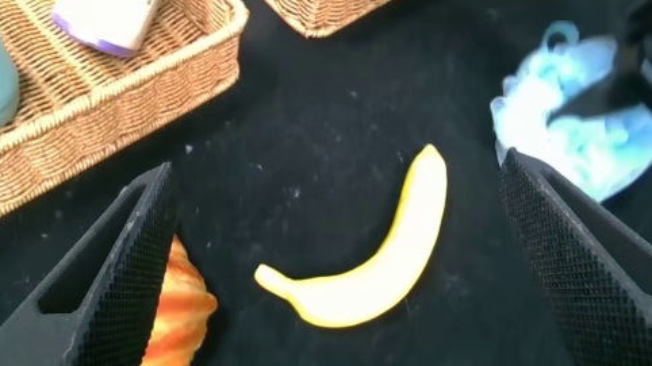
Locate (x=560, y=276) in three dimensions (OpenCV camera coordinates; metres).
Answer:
(0.051, 0.020, 0.098)

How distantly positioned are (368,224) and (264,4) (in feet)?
0.80

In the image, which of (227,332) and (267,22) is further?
(267,22)

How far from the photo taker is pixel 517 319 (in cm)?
33.5

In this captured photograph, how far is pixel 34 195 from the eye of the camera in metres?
0.29

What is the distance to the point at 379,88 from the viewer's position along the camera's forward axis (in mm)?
414

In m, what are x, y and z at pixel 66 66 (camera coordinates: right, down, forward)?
(-0.209, -0.094, 0.341)

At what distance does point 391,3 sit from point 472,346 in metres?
0.35

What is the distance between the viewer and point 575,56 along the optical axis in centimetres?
36.9

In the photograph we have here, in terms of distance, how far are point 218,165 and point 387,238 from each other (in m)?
0.14

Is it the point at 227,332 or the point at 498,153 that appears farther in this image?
the point at 498,153

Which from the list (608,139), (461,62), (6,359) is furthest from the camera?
(461,62)

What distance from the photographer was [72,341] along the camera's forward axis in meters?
0.07

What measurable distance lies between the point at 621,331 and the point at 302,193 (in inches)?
10.89

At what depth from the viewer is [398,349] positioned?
304mm

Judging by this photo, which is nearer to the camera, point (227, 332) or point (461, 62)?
point (227, 332)

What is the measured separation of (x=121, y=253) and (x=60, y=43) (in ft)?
1.14

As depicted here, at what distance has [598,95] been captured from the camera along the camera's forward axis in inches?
13.16

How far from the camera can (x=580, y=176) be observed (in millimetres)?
361

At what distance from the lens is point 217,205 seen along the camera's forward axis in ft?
1.06

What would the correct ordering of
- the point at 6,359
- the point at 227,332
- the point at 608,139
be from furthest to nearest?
the point at 608,139 → the point at 227,332 → the point at 6,359

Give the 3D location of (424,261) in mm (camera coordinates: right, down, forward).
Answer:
(69, 55, 312)

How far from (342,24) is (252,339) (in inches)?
12.27
